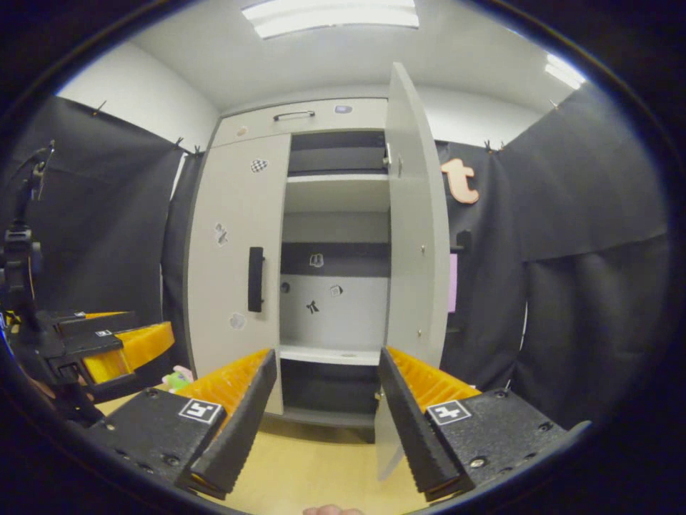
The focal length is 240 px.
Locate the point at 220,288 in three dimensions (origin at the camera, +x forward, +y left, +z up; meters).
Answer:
(0.456, 0.273, -0.078)

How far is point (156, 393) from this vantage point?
0.058 meters

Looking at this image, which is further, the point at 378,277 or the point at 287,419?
the point at 378,277

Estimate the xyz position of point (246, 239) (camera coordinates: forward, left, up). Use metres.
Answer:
(0.464, 0.209, 0.044)

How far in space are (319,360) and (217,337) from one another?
245 millimetres

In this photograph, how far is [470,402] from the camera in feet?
0.221

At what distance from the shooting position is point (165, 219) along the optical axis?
948 mm

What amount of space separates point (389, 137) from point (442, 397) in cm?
50.6

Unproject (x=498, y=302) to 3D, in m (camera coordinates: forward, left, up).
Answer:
(0.851, -0.714, -0.226)

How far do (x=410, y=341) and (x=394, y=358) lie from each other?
0.117 m

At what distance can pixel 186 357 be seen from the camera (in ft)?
2.932

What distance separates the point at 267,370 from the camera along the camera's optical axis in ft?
0.408

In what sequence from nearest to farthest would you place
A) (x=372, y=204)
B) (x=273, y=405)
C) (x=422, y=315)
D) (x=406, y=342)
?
(x=422, y=315) < (x=406, y=342) < (x=273, y=405) < (x=372, y=204)

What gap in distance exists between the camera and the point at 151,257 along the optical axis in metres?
0.853

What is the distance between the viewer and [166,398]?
5.7 centimetres

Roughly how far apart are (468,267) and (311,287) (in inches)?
26.45

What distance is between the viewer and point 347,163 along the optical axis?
666mm

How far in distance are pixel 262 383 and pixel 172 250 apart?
3.930ft

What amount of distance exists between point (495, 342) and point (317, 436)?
0.879m

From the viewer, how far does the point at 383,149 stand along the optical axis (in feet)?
1.882

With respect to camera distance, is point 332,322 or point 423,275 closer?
point 423,275

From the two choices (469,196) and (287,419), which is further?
(469,196)

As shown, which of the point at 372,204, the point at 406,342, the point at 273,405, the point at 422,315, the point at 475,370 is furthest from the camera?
the point at 475,370
